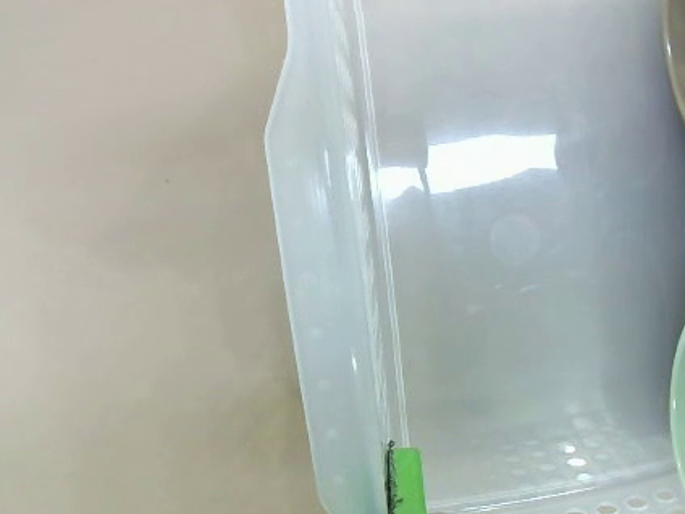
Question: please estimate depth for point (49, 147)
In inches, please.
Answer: Approximately 7.7 inches.

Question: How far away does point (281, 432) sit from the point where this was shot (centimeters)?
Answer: Approximately 20.7 centimeters.

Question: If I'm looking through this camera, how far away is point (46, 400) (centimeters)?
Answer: Approximately 21.4 centimeters.

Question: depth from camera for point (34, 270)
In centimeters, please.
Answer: Approximately 20.4 centimeters.

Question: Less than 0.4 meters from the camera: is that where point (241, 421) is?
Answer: Yes.

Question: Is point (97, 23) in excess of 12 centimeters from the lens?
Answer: Yes.

